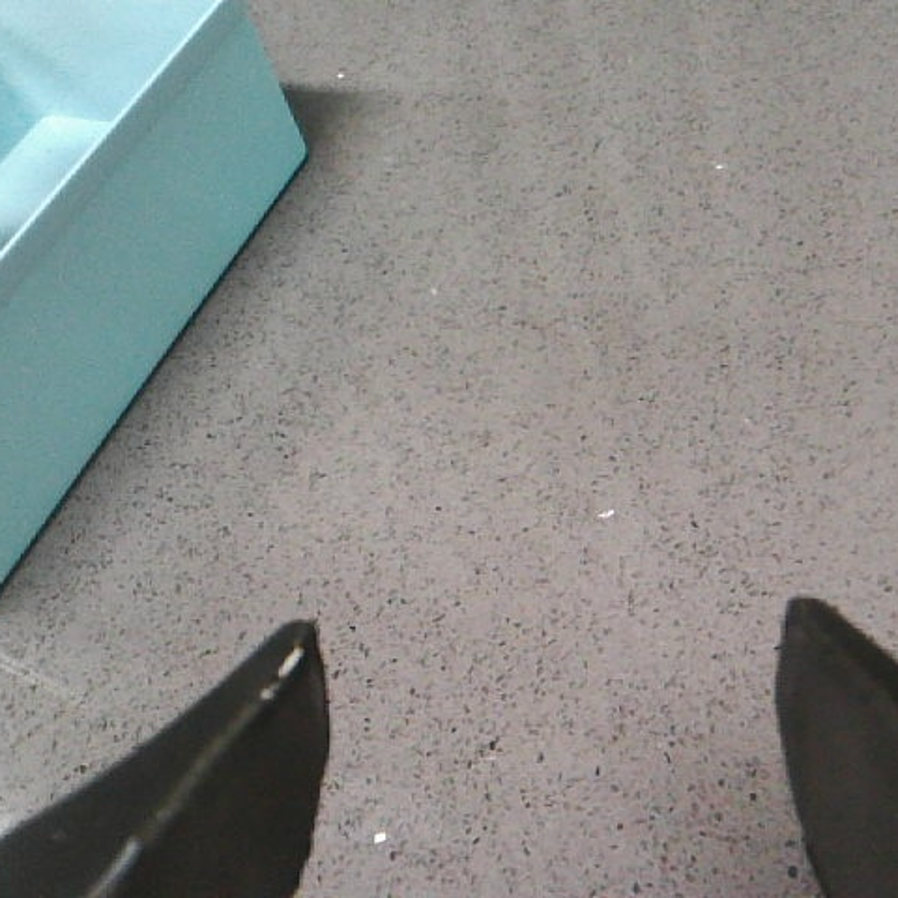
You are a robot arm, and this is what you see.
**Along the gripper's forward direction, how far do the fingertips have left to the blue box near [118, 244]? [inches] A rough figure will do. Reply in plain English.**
It's 12 inches.

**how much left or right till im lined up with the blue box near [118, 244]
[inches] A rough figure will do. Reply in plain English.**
Probably 8 inches left.

